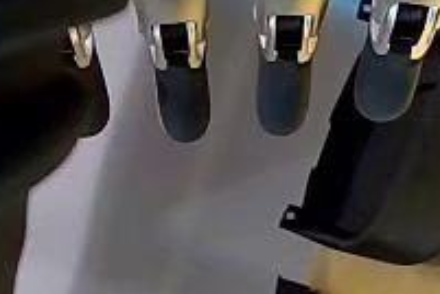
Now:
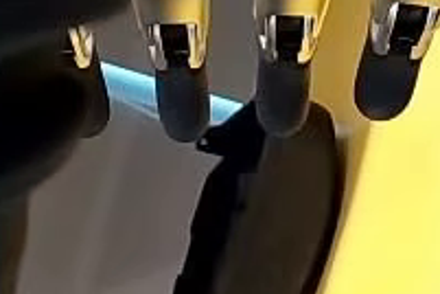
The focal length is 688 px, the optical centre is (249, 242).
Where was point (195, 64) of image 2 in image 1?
on the gripper
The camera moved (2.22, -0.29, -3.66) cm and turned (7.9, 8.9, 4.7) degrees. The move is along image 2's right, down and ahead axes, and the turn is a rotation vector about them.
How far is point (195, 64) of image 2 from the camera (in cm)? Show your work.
Same point in image 1: it moves with the camera, so can't triangulate
Depth: about 16.8 cm
